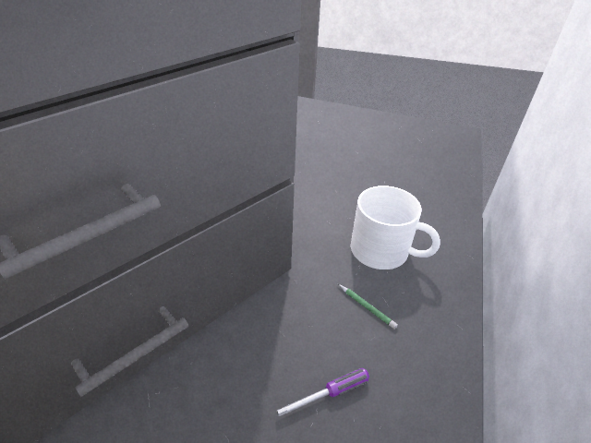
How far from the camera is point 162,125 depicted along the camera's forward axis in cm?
32.9

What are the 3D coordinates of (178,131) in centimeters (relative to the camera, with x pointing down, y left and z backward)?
(-7.3, 9.5, -34.2)

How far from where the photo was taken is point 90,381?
375 mm

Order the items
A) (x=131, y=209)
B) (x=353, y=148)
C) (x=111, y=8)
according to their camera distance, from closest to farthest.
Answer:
(x=111, y=8) < (x=131, y=209) < (x=353, y=148)

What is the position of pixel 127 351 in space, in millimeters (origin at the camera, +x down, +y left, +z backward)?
(134, 174, -438)

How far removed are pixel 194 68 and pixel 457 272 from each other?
457 mm

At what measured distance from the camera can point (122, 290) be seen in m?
0.39

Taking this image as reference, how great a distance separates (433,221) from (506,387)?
26.4 cm

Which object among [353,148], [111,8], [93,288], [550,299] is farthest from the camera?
[353,148]

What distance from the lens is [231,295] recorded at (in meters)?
0.52

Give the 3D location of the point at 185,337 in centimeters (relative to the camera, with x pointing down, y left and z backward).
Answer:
(13.6, 12.9, -49.6)

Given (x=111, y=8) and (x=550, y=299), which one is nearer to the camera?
(x=111, y=8)

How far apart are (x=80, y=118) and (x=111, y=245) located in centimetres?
11.4

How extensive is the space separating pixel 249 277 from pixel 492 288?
1.725ft

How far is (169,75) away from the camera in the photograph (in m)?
0.32

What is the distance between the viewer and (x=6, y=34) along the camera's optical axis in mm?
232

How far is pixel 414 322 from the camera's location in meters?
0.54

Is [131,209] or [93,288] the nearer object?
[131,209]

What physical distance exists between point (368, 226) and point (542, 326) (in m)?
0.25

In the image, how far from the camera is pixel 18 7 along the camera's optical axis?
229 mm

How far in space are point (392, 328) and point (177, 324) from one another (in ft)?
0.86

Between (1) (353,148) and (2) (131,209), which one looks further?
(1) (353,148)

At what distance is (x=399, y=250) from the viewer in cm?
58.2
